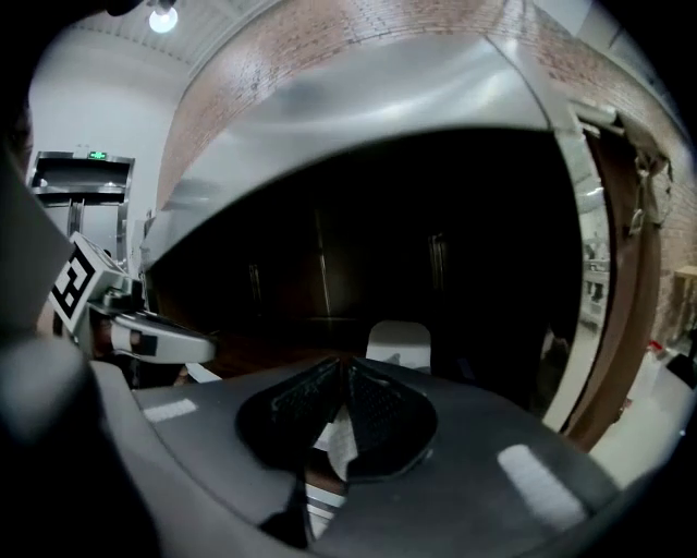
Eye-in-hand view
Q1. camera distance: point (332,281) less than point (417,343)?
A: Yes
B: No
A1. B

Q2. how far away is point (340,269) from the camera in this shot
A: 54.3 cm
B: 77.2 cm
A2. A

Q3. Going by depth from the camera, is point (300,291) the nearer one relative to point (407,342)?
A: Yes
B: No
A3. B

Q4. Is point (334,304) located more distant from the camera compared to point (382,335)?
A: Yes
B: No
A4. A

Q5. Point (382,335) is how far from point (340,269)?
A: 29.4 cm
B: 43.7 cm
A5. A

